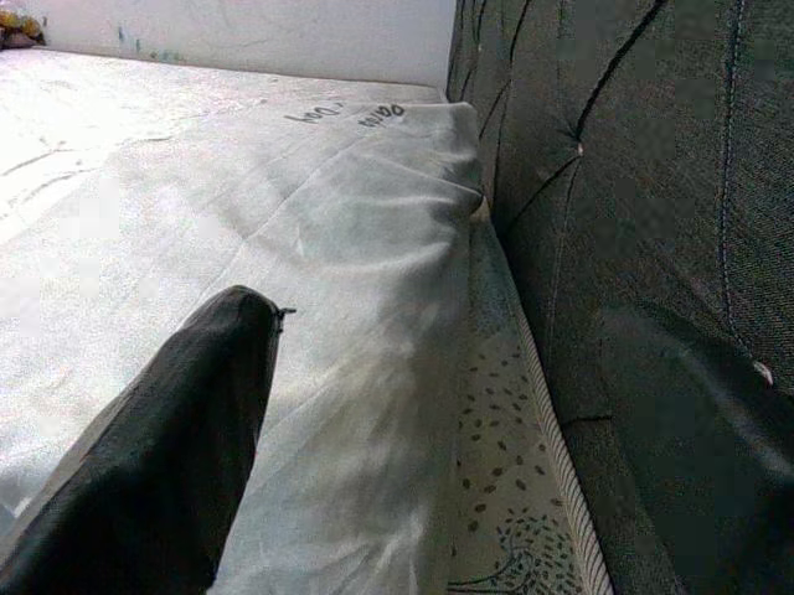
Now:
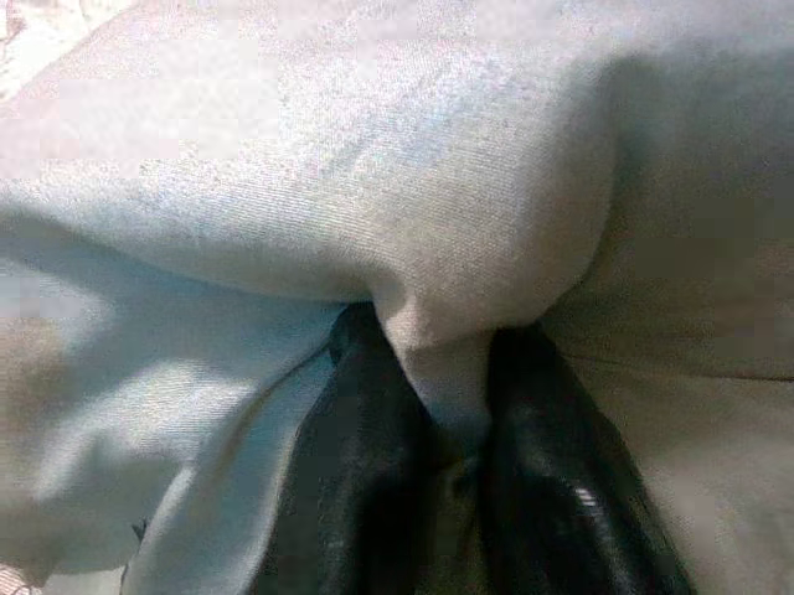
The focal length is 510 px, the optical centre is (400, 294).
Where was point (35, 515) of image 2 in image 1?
out of view
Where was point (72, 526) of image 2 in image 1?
out of view
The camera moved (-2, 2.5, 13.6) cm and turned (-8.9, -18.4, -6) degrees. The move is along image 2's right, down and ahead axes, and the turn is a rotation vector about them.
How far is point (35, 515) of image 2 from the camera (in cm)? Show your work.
Same point in image 1: out of view, so can't triangulate
Depth by eye ≈ 9.8 cm
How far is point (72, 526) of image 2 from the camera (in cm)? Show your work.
Same point in image 1: out of view, so can't triangulate
Depth by eye ≈ 9.9 cm
